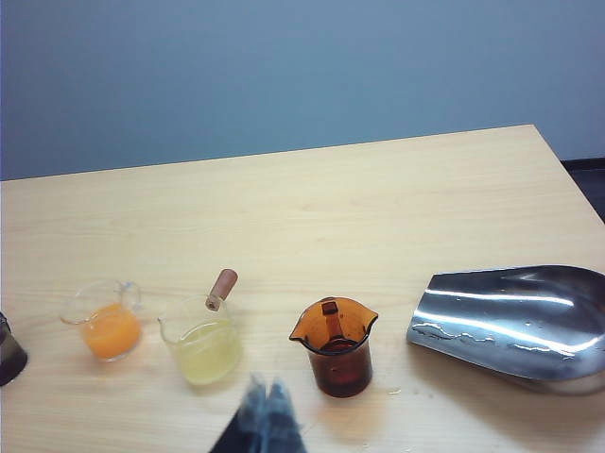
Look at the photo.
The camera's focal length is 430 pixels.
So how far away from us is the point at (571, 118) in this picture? Roughly 1.8 metres
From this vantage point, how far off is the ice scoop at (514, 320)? Roughly 0.4 metres
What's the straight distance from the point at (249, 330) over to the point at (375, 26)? Roughly 1.4 metres
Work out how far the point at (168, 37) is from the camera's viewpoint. Roughly 1.6 metres
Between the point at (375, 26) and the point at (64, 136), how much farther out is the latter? Roughly 0.4 metres
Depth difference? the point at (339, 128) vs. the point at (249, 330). Roughly 1.3 metres
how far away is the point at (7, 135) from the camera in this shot Roughly 2.0 metres
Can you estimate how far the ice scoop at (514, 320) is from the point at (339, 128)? Roughly 1.5 metres
